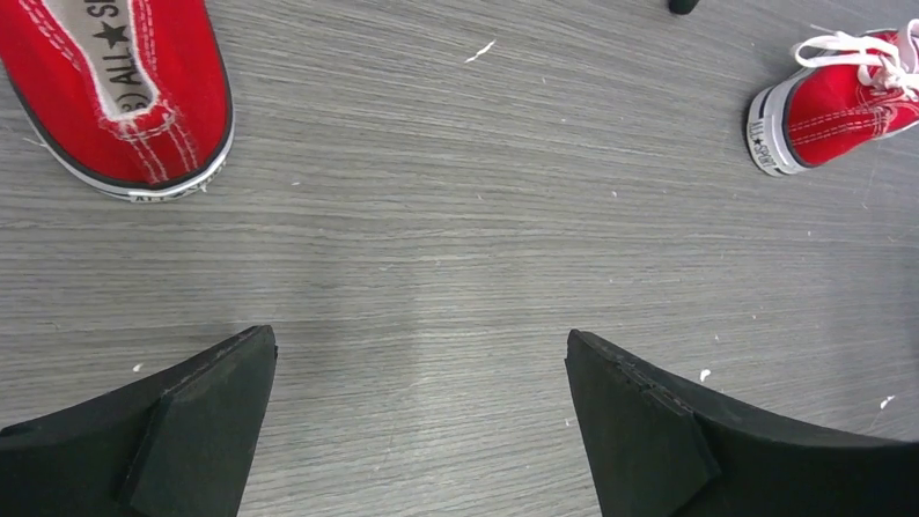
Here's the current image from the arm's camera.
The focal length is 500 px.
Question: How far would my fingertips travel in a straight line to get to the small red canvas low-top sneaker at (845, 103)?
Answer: Around 36.5 centimetres.

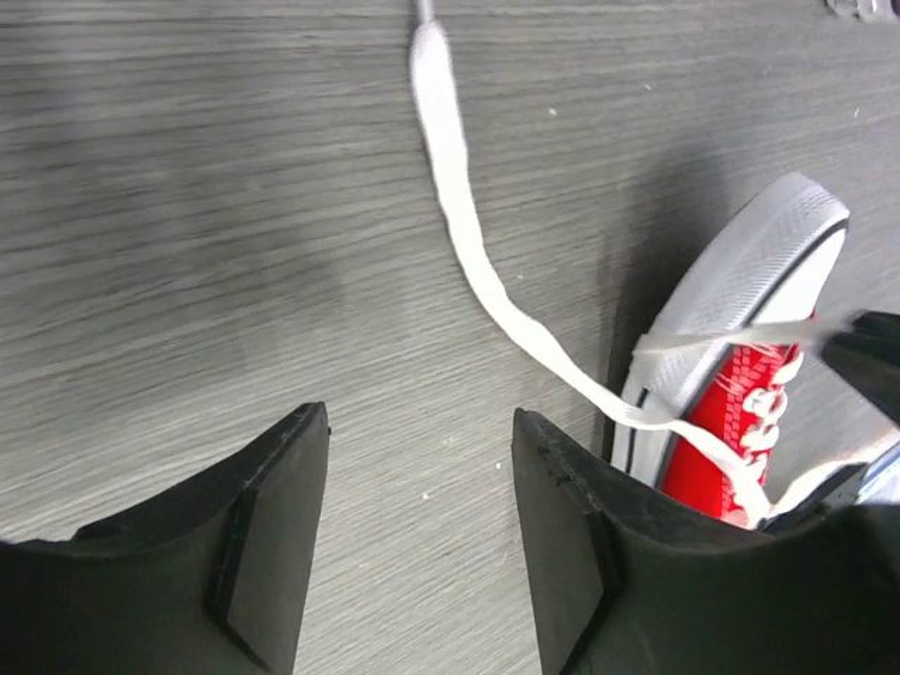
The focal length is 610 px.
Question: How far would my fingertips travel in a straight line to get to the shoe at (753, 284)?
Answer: Around 12.9 centimetres.

